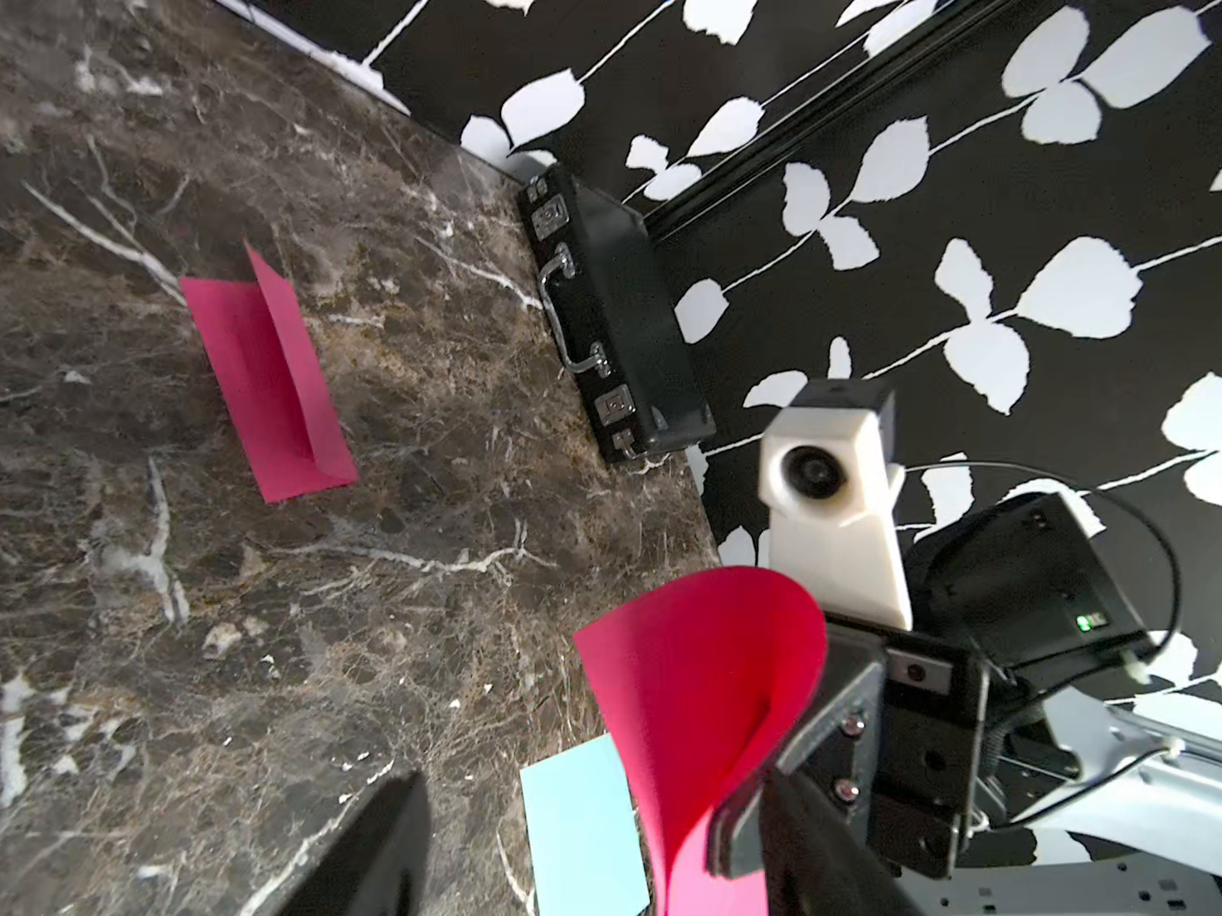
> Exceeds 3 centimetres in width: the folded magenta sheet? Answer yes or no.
Yes.
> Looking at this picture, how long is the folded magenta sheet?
11.7 centimetres end to end.
